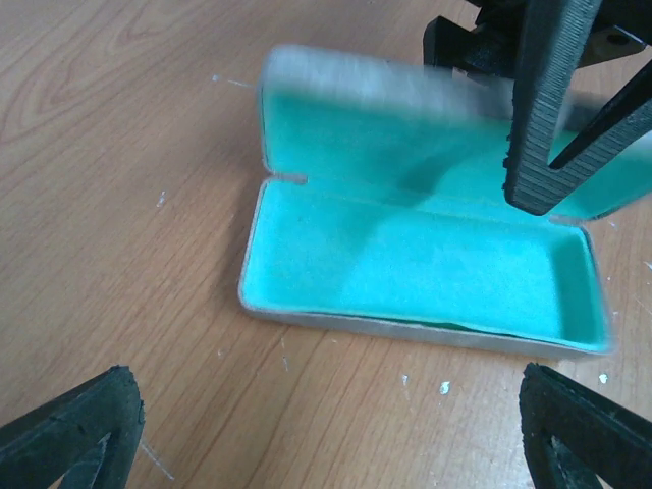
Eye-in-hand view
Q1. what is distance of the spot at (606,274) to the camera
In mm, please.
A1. 214 millimeters.

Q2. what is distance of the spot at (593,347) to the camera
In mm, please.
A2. 172 millimeters.

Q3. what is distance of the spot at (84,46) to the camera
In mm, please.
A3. 236 millimeters.

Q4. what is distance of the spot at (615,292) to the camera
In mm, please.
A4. 209 millimeters.

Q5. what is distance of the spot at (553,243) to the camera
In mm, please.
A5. 203 millimeters.

